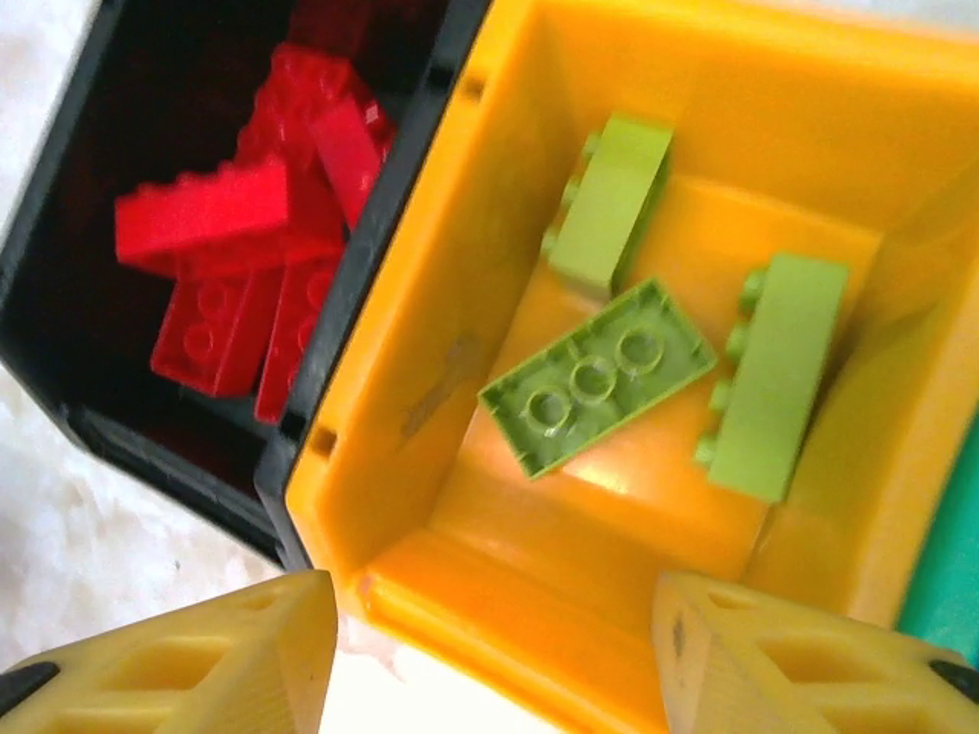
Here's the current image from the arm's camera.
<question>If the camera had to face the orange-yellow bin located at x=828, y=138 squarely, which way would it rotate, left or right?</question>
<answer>right</answer>
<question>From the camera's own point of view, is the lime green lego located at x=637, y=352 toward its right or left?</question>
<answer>right</answer>
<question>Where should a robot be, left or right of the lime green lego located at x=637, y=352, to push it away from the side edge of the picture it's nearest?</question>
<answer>right</answer>
